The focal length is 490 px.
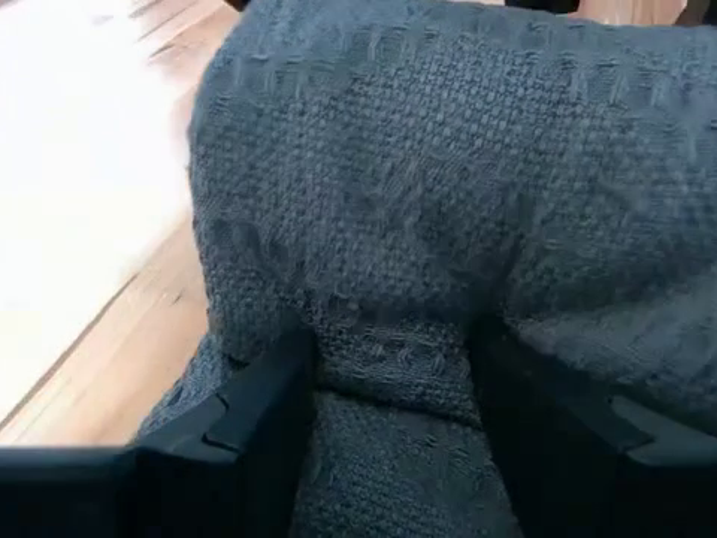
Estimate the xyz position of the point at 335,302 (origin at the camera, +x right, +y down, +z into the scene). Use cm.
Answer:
(-0.5, 0.7, 9.6)

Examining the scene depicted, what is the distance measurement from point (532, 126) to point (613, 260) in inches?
1.07

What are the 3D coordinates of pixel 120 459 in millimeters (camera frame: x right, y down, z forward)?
(-17, 14, 34)

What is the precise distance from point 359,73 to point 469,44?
20 mm

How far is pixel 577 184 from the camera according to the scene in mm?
84

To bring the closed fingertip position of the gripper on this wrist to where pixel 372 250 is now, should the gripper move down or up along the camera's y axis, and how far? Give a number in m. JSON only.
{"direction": "up", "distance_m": 0.024}

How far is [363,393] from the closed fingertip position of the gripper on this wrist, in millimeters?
14

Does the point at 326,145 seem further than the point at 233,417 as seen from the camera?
Yes

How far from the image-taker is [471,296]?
0.094 meters

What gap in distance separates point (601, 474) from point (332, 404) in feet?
0.174

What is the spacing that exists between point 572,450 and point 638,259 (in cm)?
3.6

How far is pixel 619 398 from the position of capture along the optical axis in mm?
73

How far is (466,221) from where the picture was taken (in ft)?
0.291

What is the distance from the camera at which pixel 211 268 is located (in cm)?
9.7

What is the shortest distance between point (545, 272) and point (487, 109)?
31mm

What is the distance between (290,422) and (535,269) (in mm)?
51

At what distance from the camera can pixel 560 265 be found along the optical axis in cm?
8.7

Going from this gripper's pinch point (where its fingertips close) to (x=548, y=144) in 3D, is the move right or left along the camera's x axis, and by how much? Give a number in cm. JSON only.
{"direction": "right", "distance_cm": 2.3}

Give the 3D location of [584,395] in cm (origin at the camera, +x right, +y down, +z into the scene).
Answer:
(3.5, 1.9, 7.4)

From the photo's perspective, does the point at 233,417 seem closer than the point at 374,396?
Yes

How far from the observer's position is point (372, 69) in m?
0.088

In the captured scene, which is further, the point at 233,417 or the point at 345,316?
the point at 345,316

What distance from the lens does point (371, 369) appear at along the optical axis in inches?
3.88

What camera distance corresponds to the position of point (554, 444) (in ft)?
0.238

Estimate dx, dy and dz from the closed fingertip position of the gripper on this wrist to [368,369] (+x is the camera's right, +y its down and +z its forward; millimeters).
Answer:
(-8, 1, -11)
